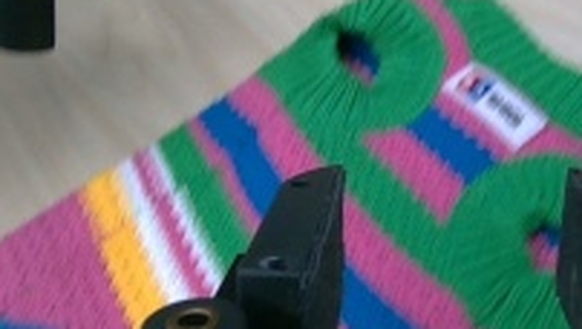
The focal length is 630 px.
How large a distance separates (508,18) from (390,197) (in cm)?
8.3

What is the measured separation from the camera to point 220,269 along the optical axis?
20.5cm

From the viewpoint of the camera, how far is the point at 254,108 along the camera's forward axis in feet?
0.764

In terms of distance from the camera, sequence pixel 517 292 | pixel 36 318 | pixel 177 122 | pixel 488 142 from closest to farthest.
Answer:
pixel 517 292 → pixel 488 142 → pixel 36 318 → pixel 177 122

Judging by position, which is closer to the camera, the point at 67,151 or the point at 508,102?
the point at 508,102

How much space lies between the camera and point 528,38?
21.2 cm

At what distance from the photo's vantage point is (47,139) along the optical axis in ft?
0.919

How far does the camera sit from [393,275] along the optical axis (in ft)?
0.590

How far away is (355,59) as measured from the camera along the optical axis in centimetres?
23.8

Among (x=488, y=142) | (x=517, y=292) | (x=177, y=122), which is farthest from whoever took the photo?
(x=177, y=122)

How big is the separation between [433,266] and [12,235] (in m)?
0.153

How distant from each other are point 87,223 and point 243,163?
0.195ft

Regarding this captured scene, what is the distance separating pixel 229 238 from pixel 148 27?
0.134 meters

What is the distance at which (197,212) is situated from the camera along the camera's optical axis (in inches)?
8.65

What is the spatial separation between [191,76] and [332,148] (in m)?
0.087

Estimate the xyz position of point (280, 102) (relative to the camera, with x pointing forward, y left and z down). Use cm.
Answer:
(22.7, 0.3, -2.2)

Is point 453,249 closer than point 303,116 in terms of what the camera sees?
Yes

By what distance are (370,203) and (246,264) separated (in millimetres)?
126

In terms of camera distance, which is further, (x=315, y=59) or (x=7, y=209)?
(x=7, y=209)

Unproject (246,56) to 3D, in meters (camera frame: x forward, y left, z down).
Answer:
(0.267, 0.017, -0.045)

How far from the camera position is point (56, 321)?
0.214 m

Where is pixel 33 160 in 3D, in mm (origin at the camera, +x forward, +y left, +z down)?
(276, 104, -2)

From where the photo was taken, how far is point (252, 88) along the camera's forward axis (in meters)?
0.241
